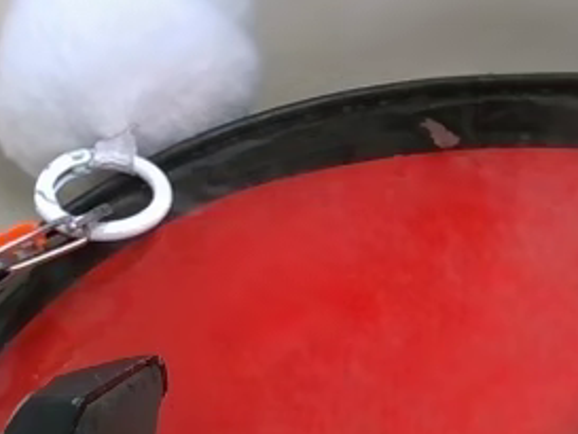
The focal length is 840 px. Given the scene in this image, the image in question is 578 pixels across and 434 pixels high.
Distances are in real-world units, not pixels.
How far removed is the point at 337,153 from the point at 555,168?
3.6 cm

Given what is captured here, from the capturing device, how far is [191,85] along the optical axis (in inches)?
6.34

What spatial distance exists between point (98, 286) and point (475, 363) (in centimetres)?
5.9

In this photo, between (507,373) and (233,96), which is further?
(233,96)

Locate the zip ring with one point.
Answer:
(102,197)

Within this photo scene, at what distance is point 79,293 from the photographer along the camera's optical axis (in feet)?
0.43

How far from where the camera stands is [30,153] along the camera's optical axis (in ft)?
0.52

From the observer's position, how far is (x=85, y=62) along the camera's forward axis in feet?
0.51

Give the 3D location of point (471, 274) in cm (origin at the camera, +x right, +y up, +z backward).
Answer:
(2.7, -0.8, -12.3)

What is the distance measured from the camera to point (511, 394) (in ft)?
0.35

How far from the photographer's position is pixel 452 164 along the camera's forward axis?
138 mm

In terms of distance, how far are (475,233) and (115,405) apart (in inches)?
2.57

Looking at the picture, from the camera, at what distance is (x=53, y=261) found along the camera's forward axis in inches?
5.24

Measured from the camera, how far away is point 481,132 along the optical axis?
142mm

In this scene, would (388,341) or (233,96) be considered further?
(233,96)

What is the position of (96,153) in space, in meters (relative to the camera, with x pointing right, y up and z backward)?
(-0.032, 0.010, -0.144)

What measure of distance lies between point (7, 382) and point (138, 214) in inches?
1.29
